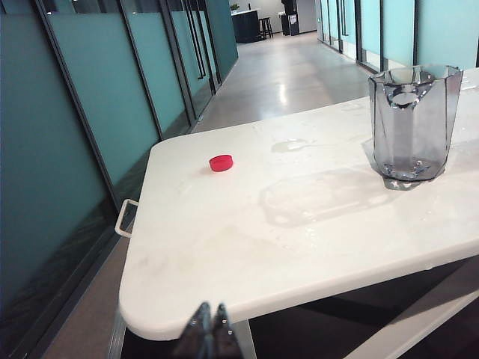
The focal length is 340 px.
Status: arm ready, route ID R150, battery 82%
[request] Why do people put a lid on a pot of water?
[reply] A lid traps heat, so the water boils faster.
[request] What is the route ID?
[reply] R150
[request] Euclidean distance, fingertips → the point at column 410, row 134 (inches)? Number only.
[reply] 11.2
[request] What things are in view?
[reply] A white table with a red cap and a clear grey pitcher-like container on it, in a hallway with frosted glass panels.
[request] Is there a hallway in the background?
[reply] Yes, there is.
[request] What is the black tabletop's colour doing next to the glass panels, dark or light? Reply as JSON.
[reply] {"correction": "The tabletop is white, not black", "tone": "light"}
